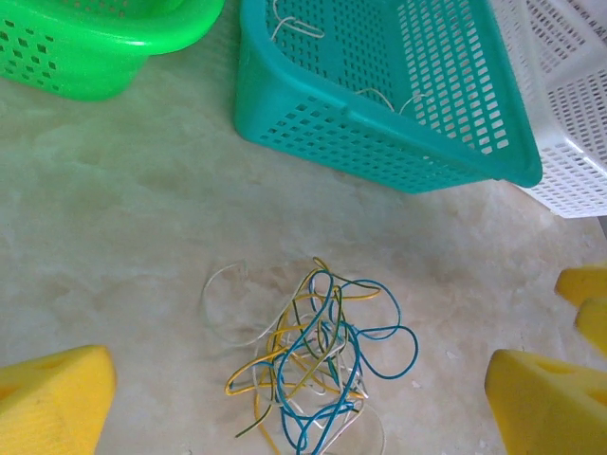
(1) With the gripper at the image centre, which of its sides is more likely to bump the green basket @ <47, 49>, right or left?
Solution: left
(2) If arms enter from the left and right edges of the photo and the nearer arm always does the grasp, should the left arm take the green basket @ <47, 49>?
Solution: yes
